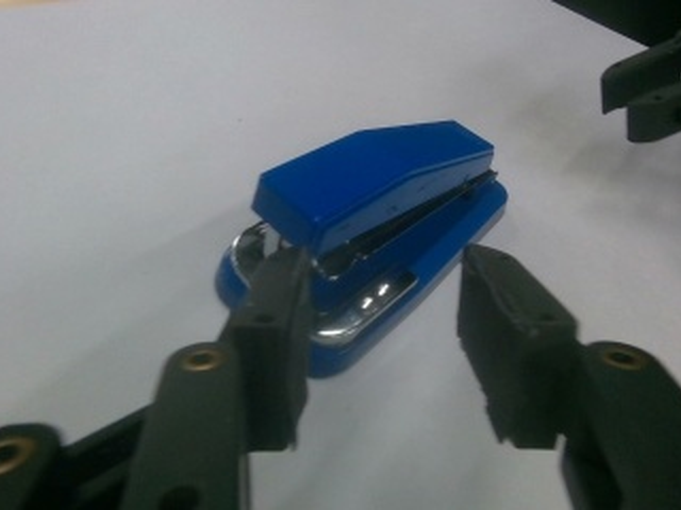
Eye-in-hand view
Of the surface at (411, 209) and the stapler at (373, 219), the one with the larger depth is the surface at (411, 209).
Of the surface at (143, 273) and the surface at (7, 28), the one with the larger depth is the surface at (7, 28).
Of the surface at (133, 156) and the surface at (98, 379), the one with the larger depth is the surface at (133, 156).
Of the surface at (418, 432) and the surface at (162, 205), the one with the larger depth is the surface at (162, 205).
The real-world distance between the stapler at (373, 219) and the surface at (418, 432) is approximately 67mm.
